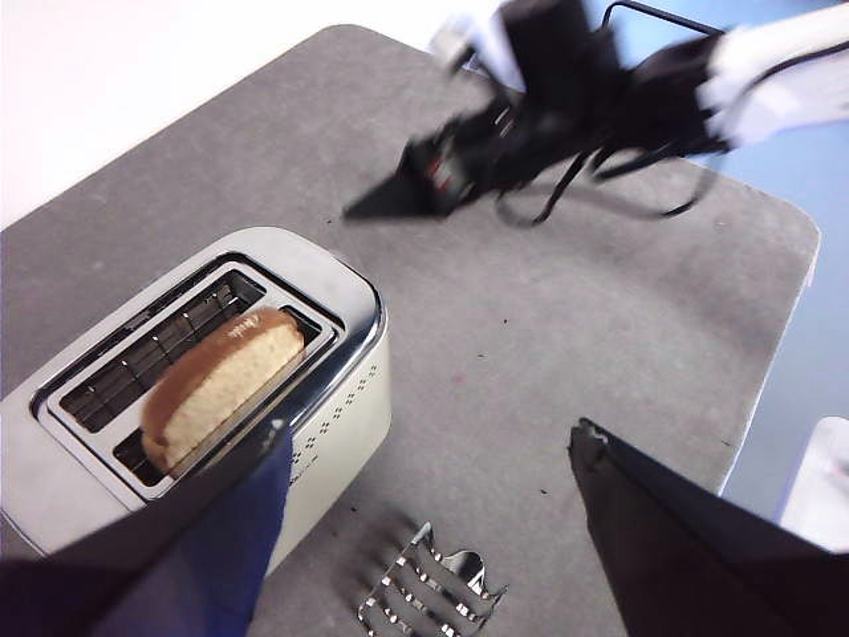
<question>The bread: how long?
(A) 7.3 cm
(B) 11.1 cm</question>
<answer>B</answer>
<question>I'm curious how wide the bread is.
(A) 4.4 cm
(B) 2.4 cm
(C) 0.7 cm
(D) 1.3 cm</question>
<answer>A</answer>
